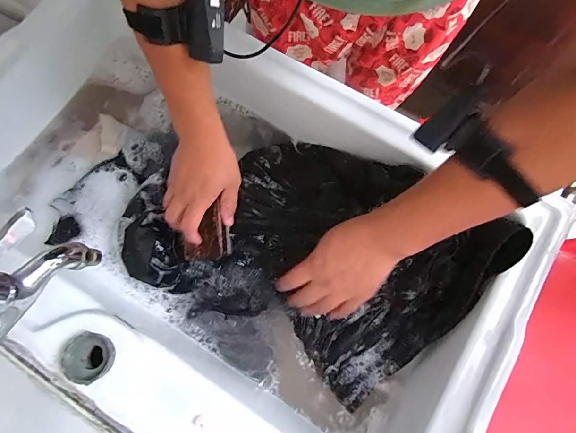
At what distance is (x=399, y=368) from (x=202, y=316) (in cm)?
28.6

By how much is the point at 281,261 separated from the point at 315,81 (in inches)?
10.03

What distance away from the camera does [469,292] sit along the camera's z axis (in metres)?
0.445

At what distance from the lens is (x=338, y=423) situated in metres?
0.483

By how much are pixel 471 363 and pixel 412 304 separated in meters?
0.095

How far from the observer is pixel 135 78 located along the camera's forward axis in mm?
621

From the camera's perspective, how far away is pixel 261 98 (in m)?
0.587

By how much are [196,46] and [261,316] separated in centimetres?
36.1

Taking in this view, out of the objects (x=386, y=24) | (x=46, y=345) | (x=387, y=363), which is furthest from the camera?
(x=386, y=24)

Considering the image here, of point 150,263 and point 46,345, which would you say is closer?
point 46,345

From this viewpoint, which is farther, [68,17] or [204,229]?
[68,17]

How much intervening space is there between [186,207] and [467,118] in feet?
1.118

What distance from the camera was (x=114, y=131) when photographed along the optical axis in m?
0.591

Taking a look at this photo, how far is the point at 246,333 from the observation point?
0.529 metres

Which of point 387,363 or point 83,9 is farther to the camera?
point 83,9

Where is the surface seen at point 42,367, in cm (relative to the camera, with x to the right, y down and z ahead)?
(-26.8, 16.4, 39.1)

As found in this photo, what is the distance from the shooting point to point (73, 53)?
58.6 centimetres

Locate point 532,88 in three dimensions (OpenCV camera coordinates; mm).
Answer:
(198, -103, 290)

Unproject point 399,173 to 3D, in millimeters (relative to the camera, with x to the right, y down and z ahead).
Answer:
(151, -59, 486)

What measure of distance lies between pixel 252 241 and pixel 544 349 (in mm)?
437

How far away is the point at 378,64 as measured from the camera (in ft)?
2.108

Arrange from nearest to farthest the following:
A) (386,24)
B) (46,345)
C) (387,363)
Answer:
(46,345) → (387,363) → (386,24)

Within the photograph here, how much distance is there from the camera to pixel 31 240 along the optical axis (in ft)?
1.729
